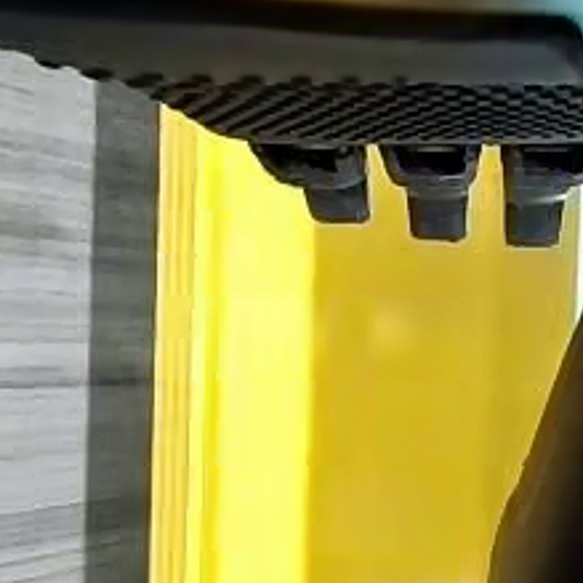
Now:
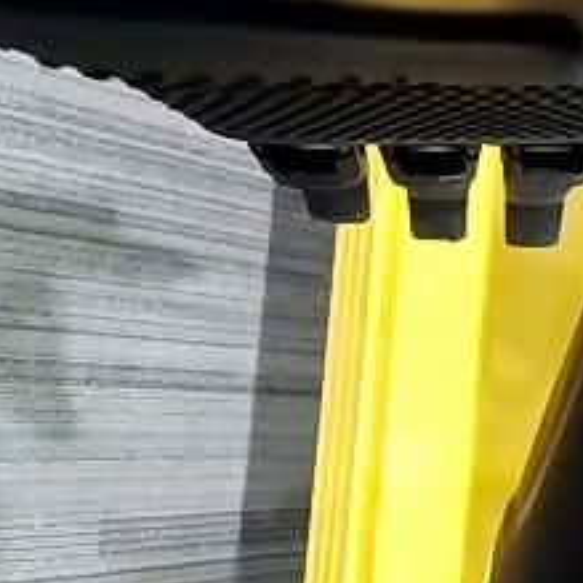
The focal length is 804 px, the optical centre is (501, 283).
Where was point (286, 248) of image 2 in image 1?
[110, 240]
